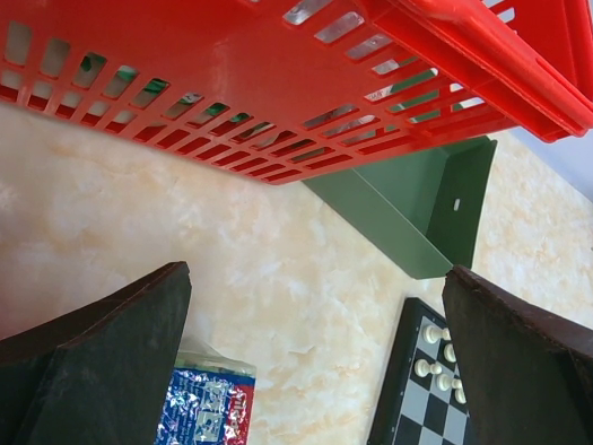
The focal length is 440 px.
[INFO] less depth (the spot at pixel [8, 172] vs the spot at pixel [557, 432]): The spot at pixel [557, 432].
[INFO] lens-to-spot at pixel [546, 303] distance: 0.626 meters.
[INFO] lens-to-spot at pixel [592, 386] distance: 0.067 meters.
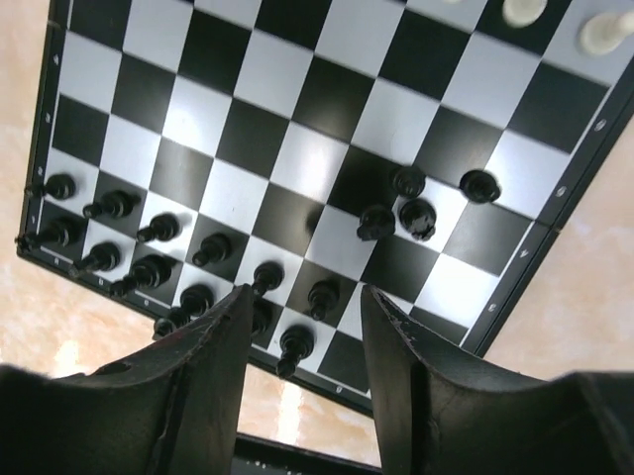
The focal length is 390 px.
[INFO] less depth (the spot at pixel [453, 301] vs the spot at pixel [18, 196]): The spot at pixel [453, 301].
[INFO] lens-to-spot at pixel [615, 151] distance: 0.184 meters.
[INFO] lens-to-spot at pixel [4, 334] distance: 0.285 meters.
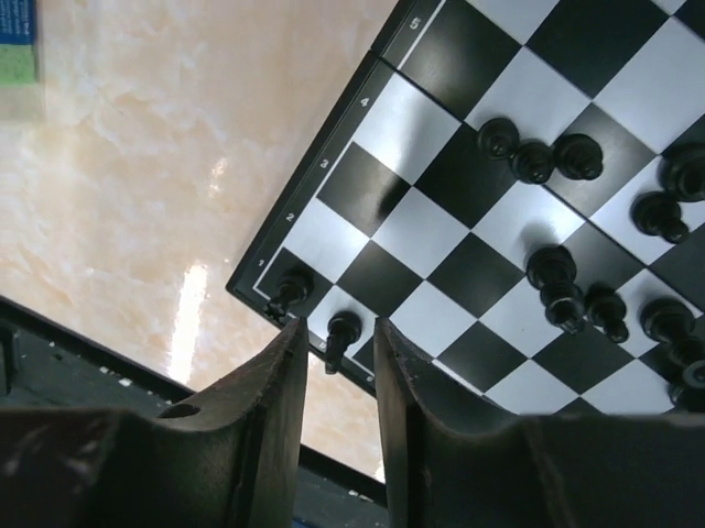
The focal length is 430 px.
[INFO] less depth (the spot at pixel [45, 215] vs the spot at pixel [164, 458]): The spot at pixel [164, 458].
[INFO] lens-to-spot at pixel [388, 239] distance: 0.196 meters.
[INFO] lens-to-spot at pixel [389, 239] distance: 0.196 meters.
